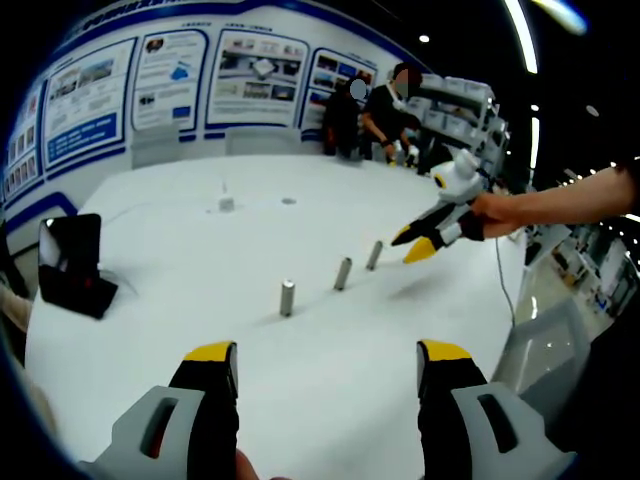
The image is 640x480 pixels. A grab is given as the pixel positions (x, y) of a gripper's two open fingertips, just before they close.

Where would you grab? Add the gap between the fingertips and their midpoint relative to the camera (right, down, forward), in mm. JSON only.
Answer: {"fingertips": [[272, 299], [301, 302]], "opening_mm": 36, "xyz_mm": [-45, 69, 252]}

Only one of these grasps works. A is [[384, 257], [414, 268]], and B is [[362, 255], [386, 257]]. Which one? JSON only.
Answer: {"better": "B", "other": "misses"}

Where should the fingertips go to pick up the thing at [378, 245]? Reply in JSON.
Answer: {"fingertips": [[359, 249], [389, 262]]}

